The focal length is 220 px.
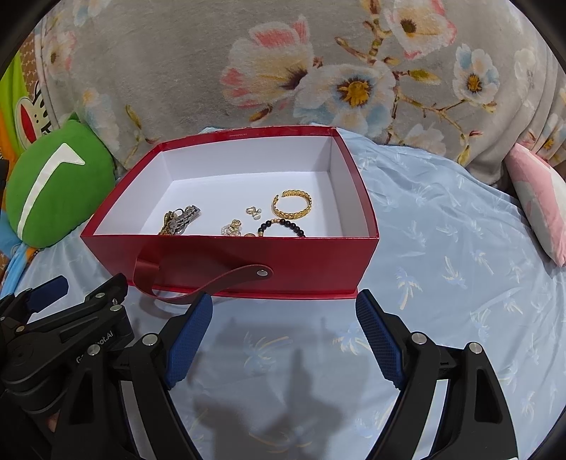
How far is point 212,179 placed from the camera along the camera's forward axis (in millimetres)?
389

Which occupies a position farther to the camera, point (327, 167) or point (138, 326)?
point (327, 167)

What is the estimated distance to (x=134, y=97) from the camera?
0.31m

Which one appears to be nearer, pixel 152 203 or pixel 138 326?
pixel 138 326

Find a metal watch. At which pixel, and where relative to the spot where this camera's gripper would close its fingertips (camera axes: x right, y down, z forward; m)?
(180,219), offset (-0.151, -0.063, 0.163)

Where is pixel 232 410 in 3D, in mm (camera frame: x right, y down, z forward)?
(-44, 146, 140)

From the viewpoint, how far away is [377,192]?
35.1 cm

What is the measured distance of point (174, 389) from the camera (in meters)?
0.15

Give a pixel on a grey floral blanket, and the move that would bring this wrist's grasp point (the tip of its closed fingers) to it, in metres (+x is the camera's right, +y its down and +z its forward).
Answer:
[283,70], offset (-0.003, -0.344, 0.189)

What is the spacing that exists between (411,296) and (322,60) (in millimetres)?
407

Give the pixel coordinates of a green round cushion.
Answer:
(58, 191)

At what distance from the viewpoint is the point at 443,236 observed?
0.28 m

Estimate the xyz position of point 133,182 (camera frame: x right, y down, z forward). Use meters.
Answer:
(-0.241, -0.089, 0.284)

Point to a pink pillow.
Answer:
(541,198)

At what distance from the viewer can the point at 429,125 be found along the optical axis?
0.38m

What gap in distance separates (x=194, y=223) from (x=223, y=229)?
5.4 cm

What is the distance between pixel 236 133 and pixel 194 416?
387 mm

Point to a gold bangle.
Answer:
(292, 205)

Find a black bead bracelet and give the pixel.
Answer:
(283, 226)

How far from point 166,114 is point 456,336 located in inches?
24.21

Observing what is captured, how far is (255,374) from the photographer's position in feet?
0.55

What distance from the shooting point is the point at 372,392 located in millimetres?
146

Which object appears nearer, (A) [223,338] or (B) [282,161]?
(A) [223,338]
